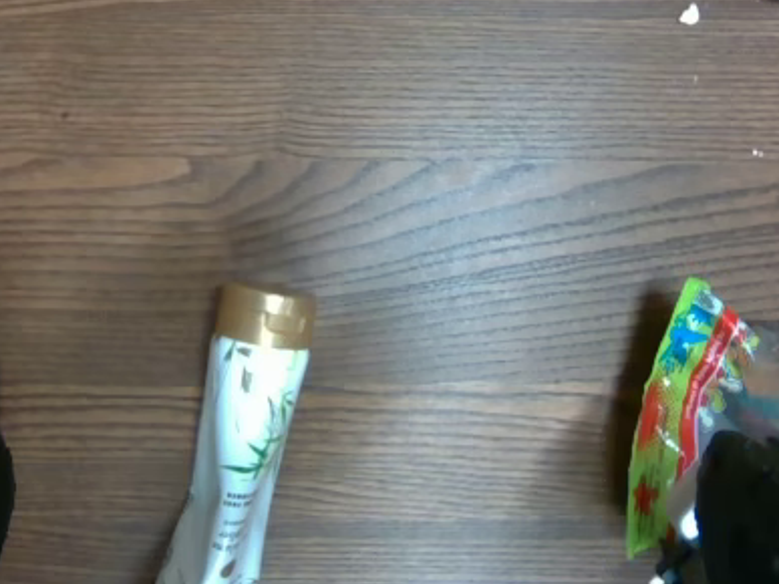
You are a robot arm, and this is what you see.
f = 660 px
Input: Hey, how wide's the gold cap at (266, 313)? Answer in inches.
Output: 1.1
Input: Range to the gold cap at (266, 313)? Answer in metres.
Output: 0.304
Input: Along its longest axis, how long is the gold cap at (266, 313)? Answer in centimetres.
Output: 4.6
